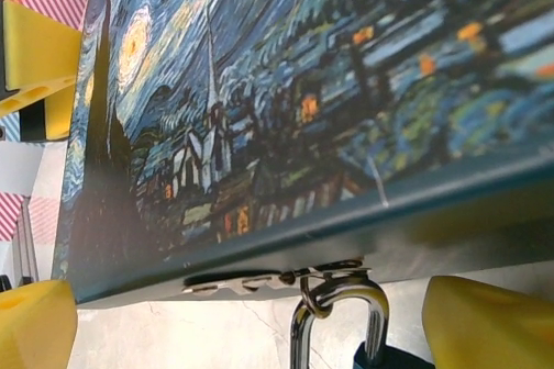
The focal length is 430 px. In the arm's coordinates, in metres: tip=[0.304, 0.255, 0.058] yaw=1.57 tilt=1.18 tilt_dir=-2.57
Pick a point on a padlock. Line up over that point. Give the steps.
Padlock: pixel (378, 356)
Going straight down, the gripper lands at: (248, 300)
Error right in the image ≈ 0.013 m
Error up in the image ≈ -0.011 m
Image right, in the arm's axes = (cos(yaw), sin(yaw)) = (cos(1.57), sin(1.57)) = (0.001, 1.000)
Image up, in the arm's axes = (-sin(yaw), cos(yaw)) = (-1.000, 0.001)
Move = error right × image right + error up × image up = 0.013 × (0.001, 1.000) + (-0.011) × (-1.000, 0.001) = (0.011, 0.013) m
New position = tip + move = (0.304, 0.255) + (0.011, 0.013) = (0.315, 0.268) m
Length of the move = √(0.011² + 0.013²) = 0.017 m
Already lined up (within 0.02 m)? 0.017 < 0.02, so yes
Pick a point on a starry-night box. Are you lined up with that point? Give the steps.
Starry-night box: pixel (334, 37)
Going straight down, the gripper lands at: (248, 300)
Error right in the image ≈ 0.053 m
Error up in the image ≈ 0.024 m
Image right, in the arm's axes = (cos(yaw), sin(yaw)) = (cos(1.57), sin(1.57)) = (0.001, 1.000)
Image up, in the arm's axes = (-sin(yaw), cos(yaw)) = (-1.000, 0.001)
Move = error right × image right + error up × image up = 0.053 × (0.001, 1.000) + 0.024 × (-1.000, 0.001) = (-0.024, 0.053) m
New position = tip + move = (0.304, 0.255) + (-0.024, 0.053) = (0.280, 0.308) m
Length of the move = √((-0.024)² + 0.053²) = 0.058 m
Lined up (within 0.02 m)? 0.058 ≥ 0.02, so no
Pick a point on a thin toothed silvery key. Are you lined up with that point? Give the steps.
Thin toothed silvery key: pixel (246, 284)
Going straight down, the gripper lands at: (248, 300)
Error right in the image ≈ 0.020 m
Error up in the image ≈ 0.001 m
Image right, in the arm's axes = (cos(yaw), sin(yaw)) = (cos(1.57), sin(1.57)) = (0.001, 1.000)
Image up, in the arm's axes = (-sin(yaw), cos(yaw)) = (-1.000, 0.001)
Move = error right × image right + error up × image up = 0.020 × (0.001, 1.000) + 0.001 × (-1.000, 0.001) = (-0.001, 0.020) m
New position = tip + move = (0.304, 0.255) + (-0.001, 0.020) = (0.303, 0.275) m
Length of the move = √((-0.001)² + 0.020²) = 0.02002 m
Lined up (within 0.02 m)? 0.02002 ≥ 0.02, so no
